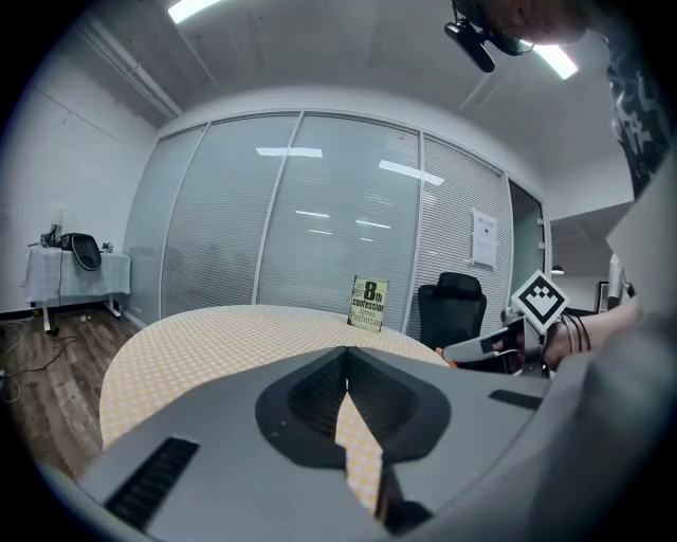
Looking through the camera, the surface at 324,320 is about 31.0 inches away.
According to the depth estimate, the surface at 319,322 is 29.1 inches from the camera.
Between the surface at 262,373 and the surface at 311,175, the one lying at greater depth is the surface at 311,175.
